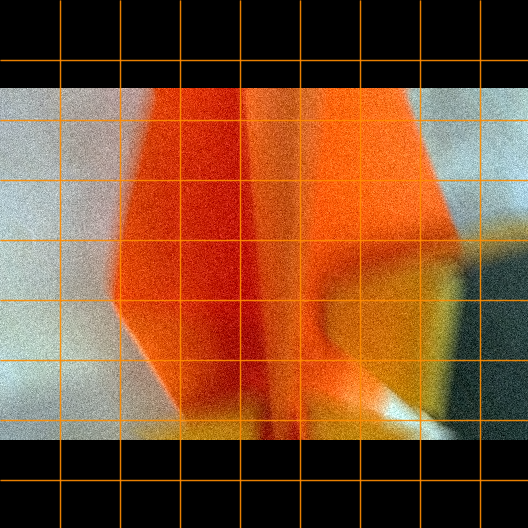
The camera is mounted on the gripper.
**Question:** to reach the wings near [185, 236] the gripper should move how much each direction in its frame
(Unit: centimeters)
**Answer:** 2.5 centimeters left, 4.4 centimeters up, 1.3 centimeters forward

